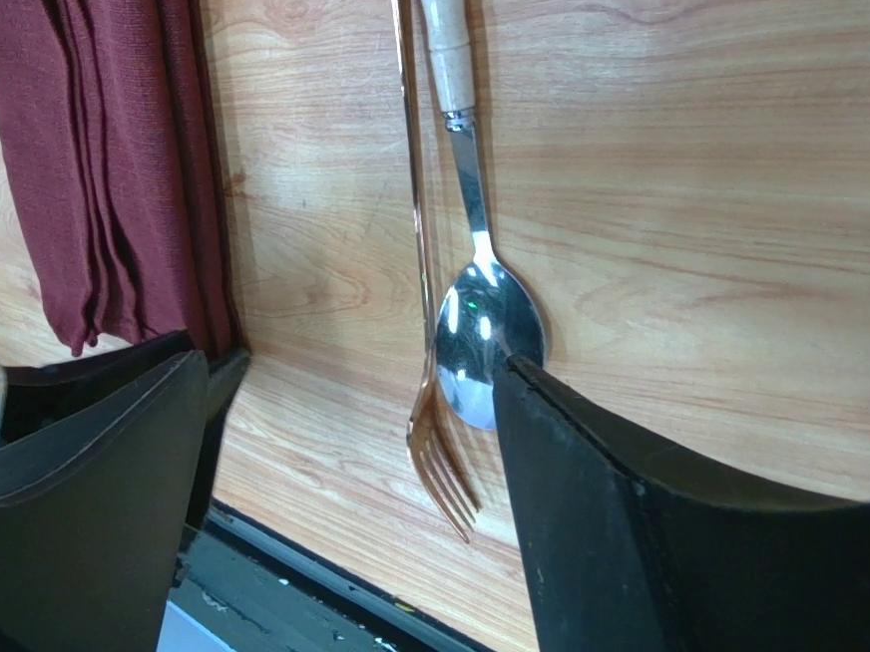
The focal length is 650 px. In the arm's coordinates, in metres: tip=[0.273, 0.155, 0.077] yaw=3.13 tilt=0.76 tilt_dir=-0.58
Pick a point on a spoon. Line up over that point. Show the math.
Spoon: at (488, 321)
Going straight down, the gripper lands at: (481, 267)
Offset right in the image ≈ 0.006 m
Offset up in the image ≈ -0.015 m
Image right, in the arm's axes = (cos(yaw), sin(yaw)) = (cos(3.13), sin(3.13)) = (-1.000, 0.012)
Image up, in the arm's axes = (-sin(yaw), cos(yaw)) = (-0.012, -1.000)
Move = offset right × image right + offset up × image up = 0.006 × (-1.000, 0.012) + (-0.015) × (-0.012, -1.000) = (-0.006, 0.015) m
Target = tip + move = (0.273, 0.155) + (-0.006, 0.015) = (0.267, 0.170) m
Distance to move = √((-0.006)² + 0.015²) = 0.016 m
Lined up before moving (within 0.02 m)? 0.016 < 0.02, so yes
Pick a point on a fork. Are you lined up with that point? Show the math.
Fork: at (434, 459)
Going straight down, the gripper lands at: (481, 267)
Offset right in the image ≈ -0.009 m
Offset up in the image ≈ -0.078 m
Image right, in the arm's axes = (cos(yaw), sin(yaw)) = (cos(3.13), sin(3.13)) = (-1.000, 0.012)
Image up, in the arm's axes = (-sin(yaw), cos(yaw)) = (-0.012, -1.000)
Move = offset right × image right + offset up × image up = -0.009 × (-1.000, 0.012) + (-0.078) × (-0.012, -1.000) = (0.010, 0.078) m
Target = tip + move = (0.273, 0.155) + (0.010, 0.078) = (0.283, 0.233) m
Distance to move = √(0.010² + 0.078²) = 0.079 m
Lined up (within 0.02 m)? 0.079 ≥ 0.02, so no
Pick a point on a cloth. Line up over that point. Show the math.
Cloth: at (75, 0)
Going straight down, the gripper lands at: (481, 267)
Offset right in the image ≈ -0.179 m
Offset up in the image ≈ 0.069 m
Image right, in the arm's axes = (cos(yaw), sin(yaw)) = (cos(3.13), sin(3.13)) = (-1.000, 0.012)
Image up, in the arm's axes = (-sin(yaw), cos(yaw)) = (-0.012, -1.000)
Move = offset right × image right + offset up × image up = -0.179 × (-1.000, 0.012) + 0.069 × (-0.012, -1.000) = (0.178, -0.071) m
Target = tip + move = (0.273, 0.155) + (0.178, -0.071) = (0.451, 0.084) m
Distance to move = √(0.178² + (-0.071)²) = 0.192 m
Lined up before moving (within 0.02 m)? 0.192 ≥ 0.02, so no
